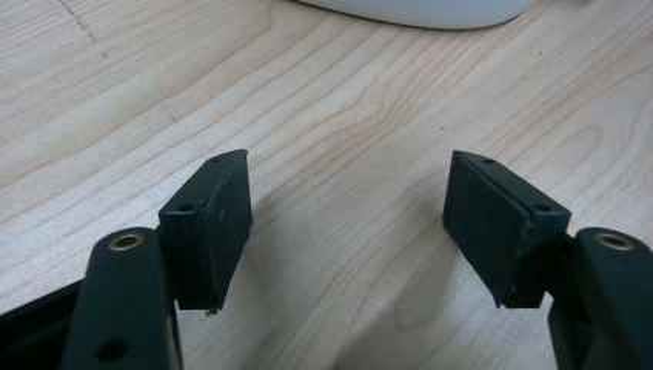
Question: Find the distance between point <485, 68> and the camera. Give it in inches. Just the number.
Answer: 5.3

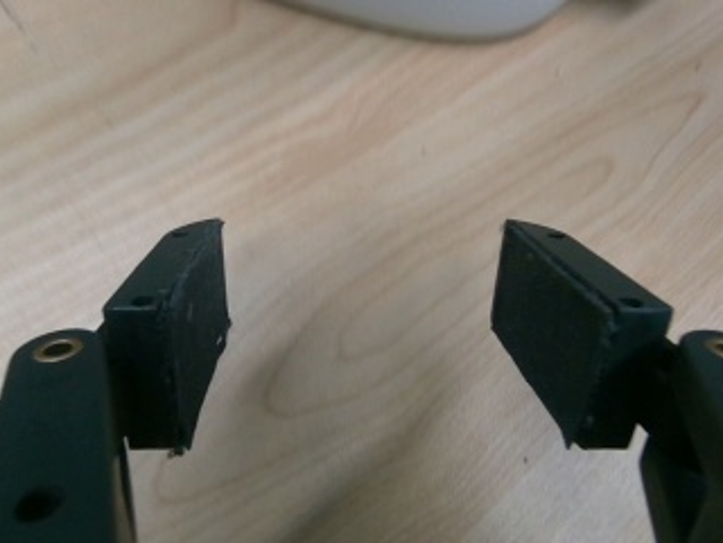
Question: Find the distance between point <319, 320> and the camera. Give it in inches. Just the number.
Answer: 4.9

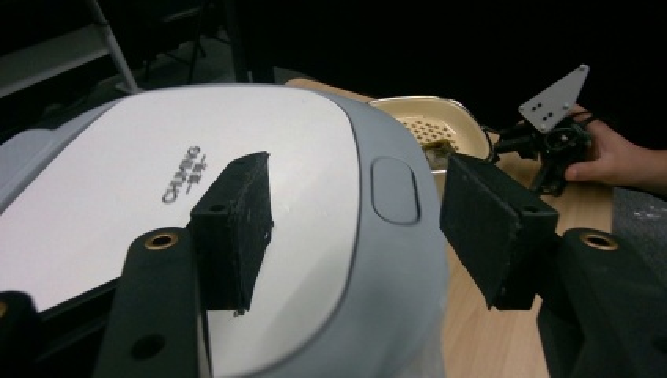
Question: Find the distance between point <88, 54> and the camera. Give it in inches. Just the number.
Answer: 71.3

